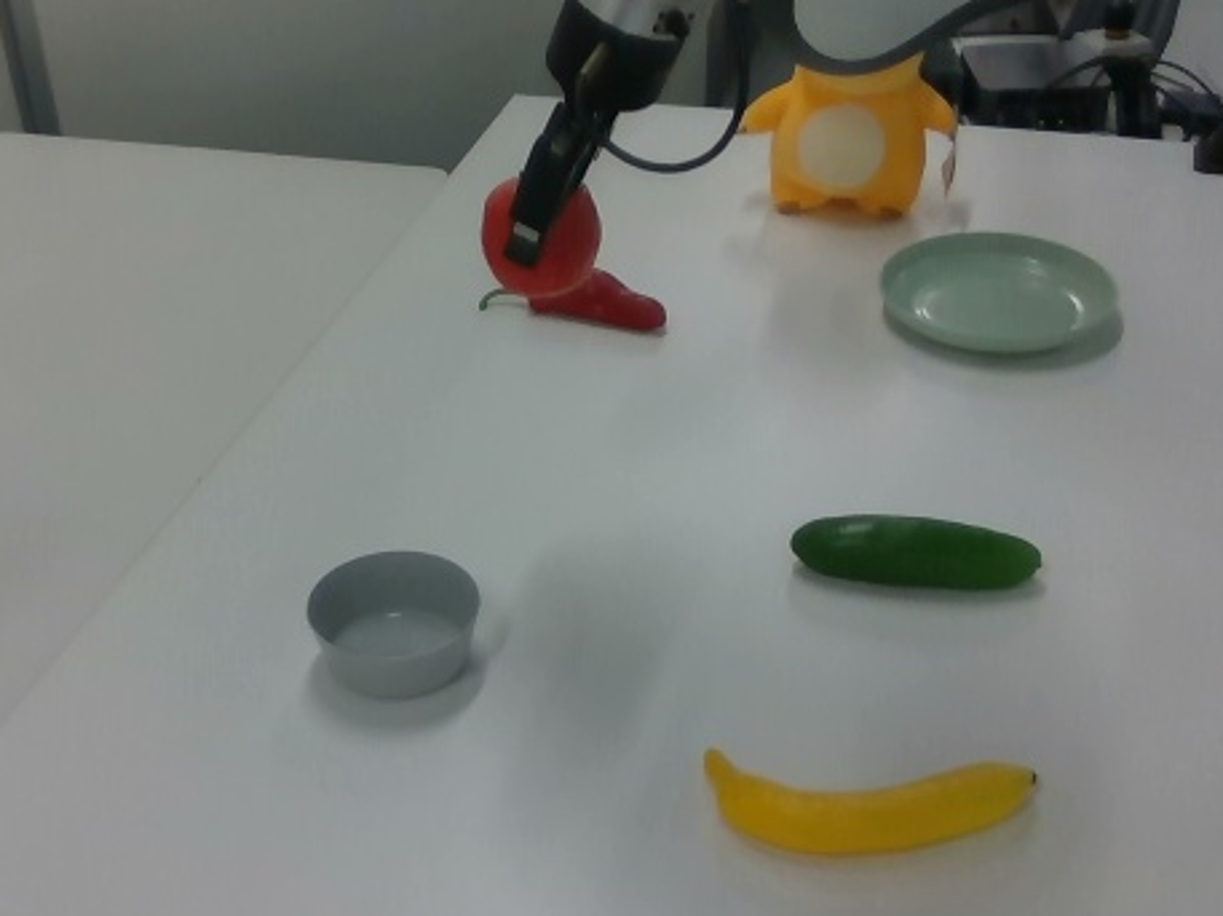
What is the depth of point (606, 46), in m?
0.94
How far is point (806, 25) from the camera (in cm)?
80.8
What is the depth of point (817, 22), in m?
0.80
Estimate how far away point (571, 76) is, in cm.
95.8
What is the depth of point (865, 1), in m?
0.79
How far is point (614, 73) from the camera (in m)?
0.95
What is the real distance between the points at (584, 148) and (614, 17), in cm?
10.1
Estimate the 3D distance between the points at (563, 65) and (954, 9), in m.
0.24
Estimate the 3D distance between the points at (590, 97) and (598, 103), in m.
0.006
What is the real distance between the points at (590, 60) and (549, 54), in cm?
3.4
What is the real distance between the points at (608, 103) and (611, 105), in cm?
0.3
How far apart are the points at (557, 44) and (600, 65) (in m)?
0.03
